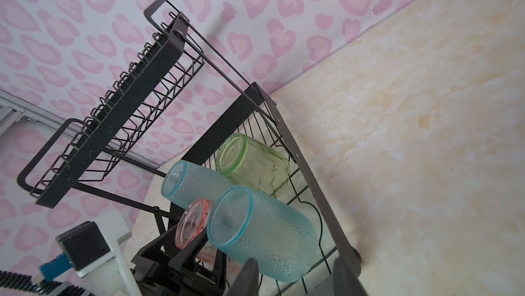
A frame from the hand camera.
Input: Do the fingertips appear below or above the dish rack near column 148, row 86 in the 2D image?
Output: Below
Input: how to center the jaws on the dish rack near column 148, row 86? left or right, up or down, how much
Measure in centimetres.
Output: Left by 16.1cm, up by 3.6cm
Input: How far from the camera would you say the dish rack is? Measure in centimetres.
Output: About 23.8cm
